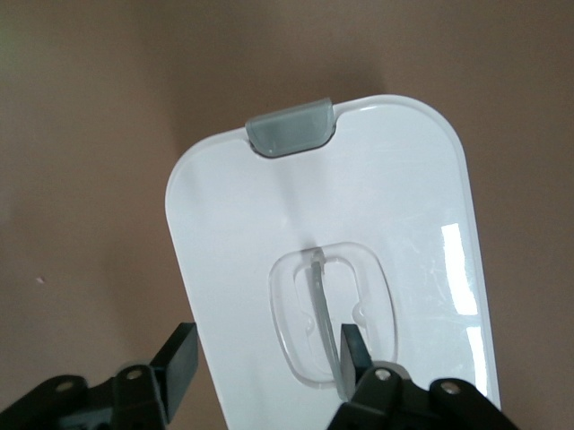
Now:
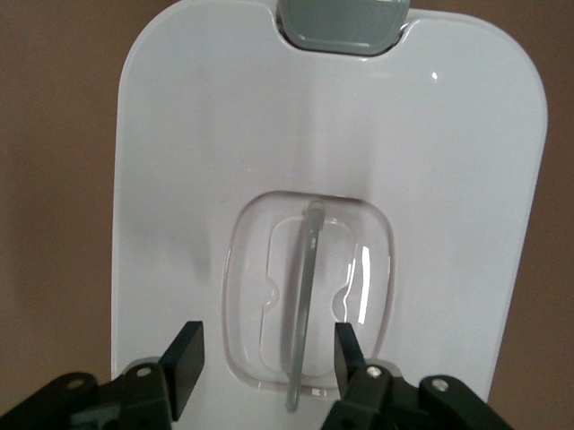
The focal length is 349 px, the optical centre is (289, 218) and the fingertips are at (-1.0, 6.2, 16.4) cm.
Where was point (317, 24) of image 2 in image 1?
[277, 139]
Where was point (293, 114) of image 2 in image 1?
[282, 200]
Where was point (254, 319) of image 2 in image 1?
[302, 341]
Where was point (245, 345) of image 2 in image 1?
[302, 359]
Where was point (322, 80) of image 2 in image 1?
[293, 172]
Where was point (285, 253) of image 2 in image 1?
[308, 292]
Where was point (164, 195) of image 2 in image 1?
[216, 277]
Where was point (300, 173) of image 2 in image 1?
[298, 237]
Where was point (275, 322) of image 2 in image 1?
[317, 340]
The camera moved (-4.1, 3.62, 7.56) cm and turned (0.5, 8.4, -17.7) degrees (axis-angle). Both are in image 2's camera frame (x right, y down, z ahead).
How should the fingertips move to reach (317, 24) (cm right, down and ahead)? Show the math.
In image 1: (277, 139)
Lens distortion: small
Without the rotation = (277, 139) rotated by (-0.5, -8.4, 17.7) degrees = (251, 134)
Shift in y = 134 - 24 = 110 px
Pixels from centre = 134 - 218 = -84 px
Depth = (focal length * move down - pixels from centre * move ahead) / shift = (349 * 3.62 - (-84) * 7.56) / 110 = (1263.38 - (-635.04)) / 110 = 1898.42 / 110 = 17.3 cm
Right of the camera = (x - centre x) * depth / focal length = (317 - 289) * 17.3 / 349 = 1.4 cm
Down from the camera = (y - centre y) * depth / focal length = (24 - 218) * 17.3 / 349 = -9.6 cm
From the fingertips = (right, down, depth) - fingertips = (1.4, -9.6, 17.3) - (-1.0, 6.2, 16.4) = (2.4, -15.8, 0.9) cm
Between the fingers? no
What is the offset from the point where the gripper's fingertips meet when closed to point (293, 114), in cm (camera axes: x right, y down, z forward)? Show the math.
In image 1: (282, 200)
Lens distortion: small
Without the rotation = (282, 200) rotated by (-0.5, -8.4, 17.7) degrees = (237, 194)
Shift in y = 194 - 114 = 80 px
Pixels from centre = 194 - 218 = -24 px
Depth = (focal length * move down - pixels from centre * move ahead) / shift = (349 * 3.62 - (-24) * 7.56) / 80 = (1263.38 - (-181.44)) / 80 = 1444.82 / 80 = 18.1 cm
Right of the camera = (x - centre x) * depth / focal length = (293 - 289) * 18.1 / 349 = 0.2 cm
Down from the camera = (y - centre y) * depth / focal length = (114 - 218) * 18.1 / 349 = -5.4 cm
From the fingertips = (right, down, depth) - fingertips = (0.2, -5.4, 18.1) - (-1.0, 6.2, 16.4) = (1.2, -11.6, 1.7) cm
Between the fingers? no
